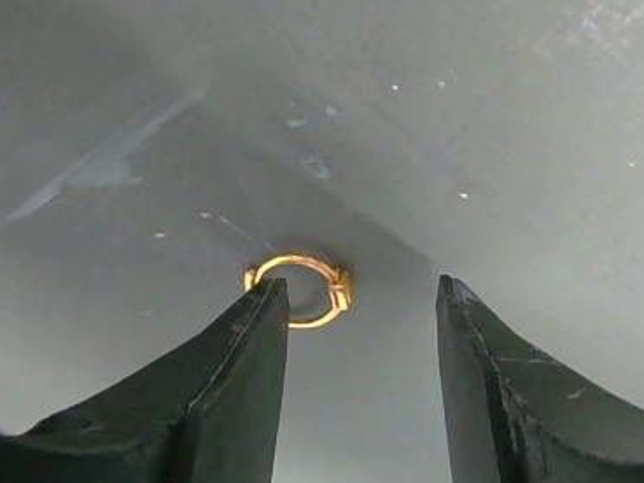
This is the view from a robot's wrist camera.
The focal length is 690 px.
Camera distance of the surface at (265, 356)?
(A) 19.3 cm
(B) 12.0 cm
B
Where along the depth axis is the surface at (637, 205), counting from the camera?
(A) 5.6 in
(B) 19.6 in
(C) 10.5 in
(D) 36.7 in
A
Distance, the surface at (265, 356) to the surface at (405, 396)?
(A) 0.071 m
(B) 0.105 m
A
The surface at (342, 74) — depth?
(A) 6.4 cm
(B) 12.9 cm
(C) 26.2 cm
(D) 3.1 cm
B
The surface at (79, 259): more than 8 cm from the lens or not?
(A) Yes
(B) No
A
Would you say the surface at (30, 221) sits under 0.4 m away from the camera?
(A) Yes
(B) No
A
